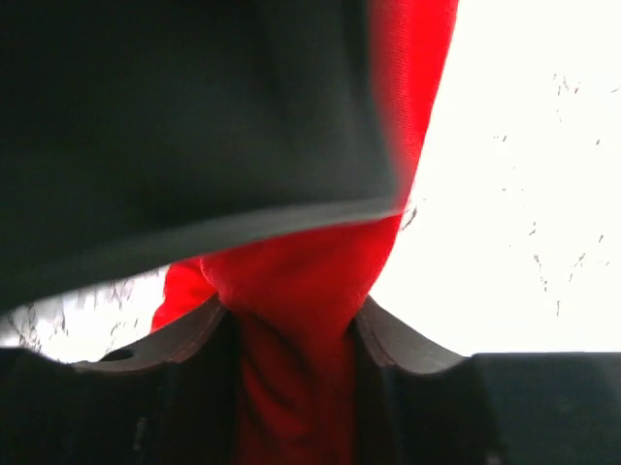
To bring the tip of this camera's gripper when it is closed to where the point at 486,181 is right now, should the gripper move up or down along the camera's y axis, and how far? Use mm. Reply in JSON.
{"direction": "up", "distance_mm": 41}

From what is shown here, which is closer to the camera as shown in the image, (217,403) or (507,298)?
(217,403)

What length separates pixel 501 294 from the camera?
0.152 m

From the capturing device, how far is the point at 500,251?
152mm

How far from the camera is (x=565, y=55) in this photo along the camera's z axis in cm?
14.8

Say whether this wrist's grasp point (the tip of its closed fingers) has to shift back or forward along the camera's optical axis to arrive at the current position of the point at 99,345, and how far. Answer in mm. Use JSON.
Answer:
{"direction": "forward", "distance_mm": 22}

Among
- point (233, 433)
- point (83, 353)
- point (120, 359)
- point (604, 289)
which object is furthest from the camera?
point (83, 353)

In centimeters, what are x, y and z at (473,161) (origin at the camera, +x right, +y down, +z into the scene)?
(6.4, -3.1, 15.3)

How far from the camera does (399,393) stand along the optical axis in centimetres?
4.5

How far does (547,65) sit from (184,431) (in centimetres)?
17.5

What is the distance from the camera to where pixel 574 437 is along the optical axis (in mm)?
29

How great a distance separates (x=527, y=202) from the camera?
15.0 cm

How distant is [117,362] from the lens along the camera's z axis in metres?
0.064

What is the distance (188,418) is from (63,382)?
0.032m

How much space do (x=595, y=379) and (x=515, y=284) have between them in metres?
0.133

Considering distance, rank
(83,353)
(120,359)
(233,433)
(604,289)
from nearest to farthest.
(120,359) → (233,433) → (604,289) → (83,353)

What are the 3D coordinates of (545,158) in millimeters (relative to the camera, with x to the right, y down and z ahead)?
(92, -31, 149)

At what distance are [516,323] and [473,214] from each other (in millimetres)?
47

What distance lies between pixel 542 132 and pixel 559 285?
2.41 inches

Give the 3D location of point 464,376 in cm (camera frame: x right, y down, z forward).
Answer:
(1.3, 1.2, 3.2)

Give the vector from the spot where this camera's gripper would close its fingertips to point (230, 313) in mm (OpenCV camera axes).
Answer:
(-16, 2, -45)

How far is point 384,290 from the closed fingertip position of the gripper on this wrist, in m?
0.037

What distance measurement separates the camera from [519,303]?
0.151 meters

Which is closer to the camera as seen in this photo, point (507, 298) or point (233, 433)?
point (233, 433)

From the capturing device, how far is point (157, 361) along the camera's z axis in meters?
0.069

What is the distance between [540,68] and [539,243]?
0.070 m

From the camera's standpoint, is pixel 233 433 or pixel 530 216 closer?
pixel 233 433
